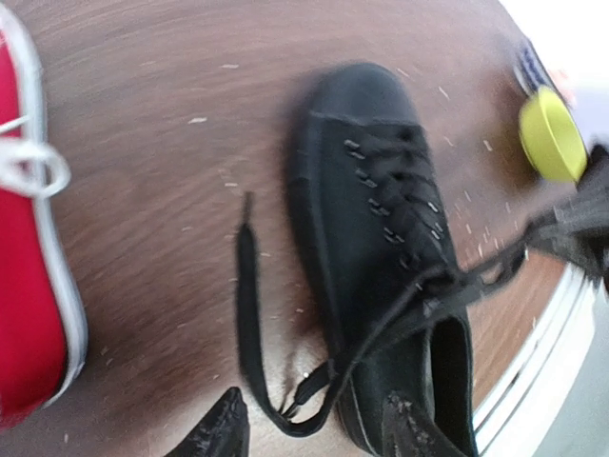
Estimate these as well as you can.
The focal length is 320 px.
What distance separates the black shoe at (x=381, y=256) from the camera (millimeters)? 155 mm
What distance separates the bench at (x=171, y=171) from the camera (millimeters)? 162 mm
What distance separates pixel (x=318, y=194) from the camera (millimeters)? 160 mm
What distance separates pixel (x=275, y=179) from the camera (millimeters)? 185 mm
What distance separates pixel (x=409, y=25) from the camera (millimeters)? 273 mm
